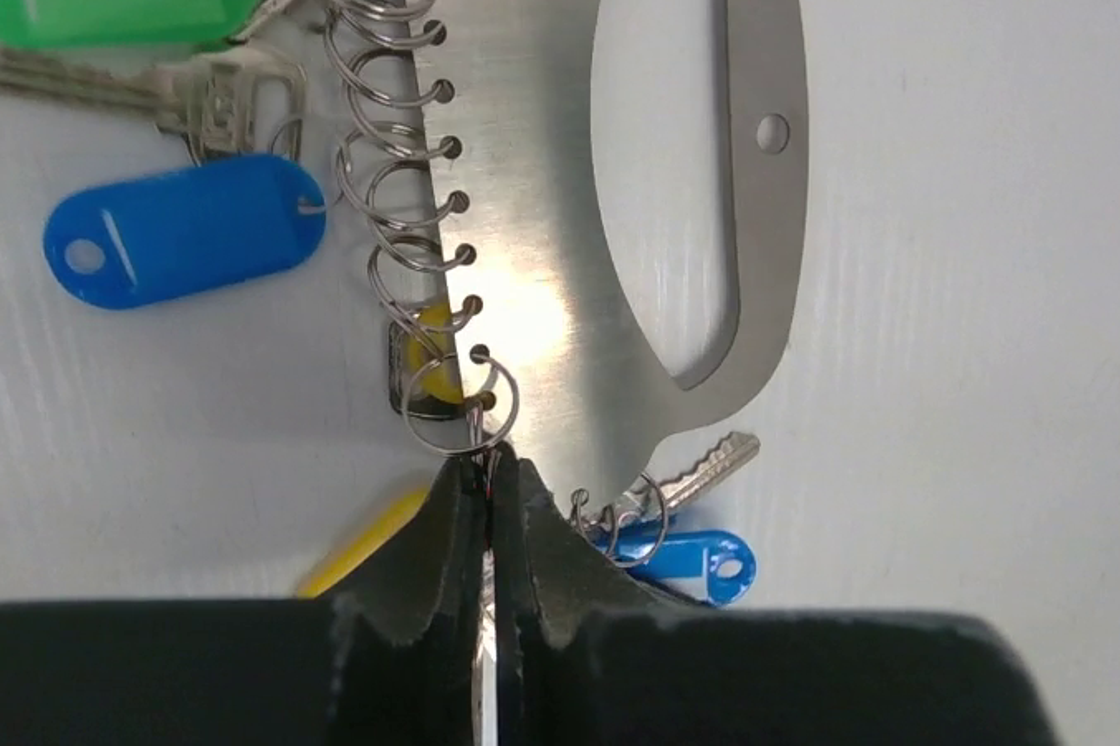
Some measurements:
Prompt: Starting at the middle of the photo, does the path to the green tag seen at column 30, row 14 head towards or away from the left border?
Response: Towards.

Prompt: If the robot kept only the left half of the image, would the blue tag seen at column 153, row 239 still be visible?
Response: Yes.

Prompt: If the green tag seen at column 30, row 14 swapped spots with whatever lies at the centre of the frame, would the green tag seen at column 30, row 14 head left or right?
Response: Right.

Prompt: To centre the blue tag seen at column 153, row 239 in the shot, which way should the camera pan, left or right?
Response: Left.

